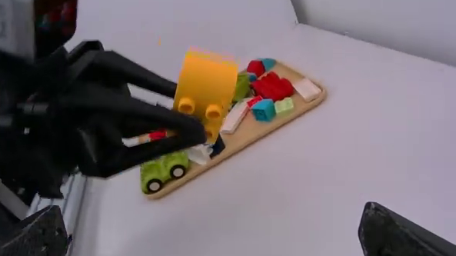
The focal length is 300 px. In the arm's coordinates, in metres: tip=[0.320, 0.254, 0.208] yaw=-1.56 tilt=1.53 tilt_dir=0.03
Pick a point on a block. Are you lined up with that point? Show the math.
Block: pixel (206, 87)
Going straight down, the gripper lands: below the picture
Error right in the picture ≈ -0.001 m
Error up in the picture ≈ 0.090 m
Picture right, in the arm's axes = (cos(yaw), sin(yaw)) = (cos(-1.56), sin(-1.56)) = (0.011, -1.000)
Picture up, in the arm's axes = (-sin(yaw), cos(yaw)) = (1.000, 0.011)
Move = error right × picture right + error up × picture up = -0.001 × (0.011, -1.000) + 0.090 × (1.000, 0.011) = (0.090, 0.002) m
Target = tip + move = (0.320, 0.254) + (0.090, 0.002) = (0.410, 0.256) m
Distance to move = √(0.090² + 0.002²) = 0.090 m
Lined up (within 0.02 m)? 0.090 ≥ 0.02, so no
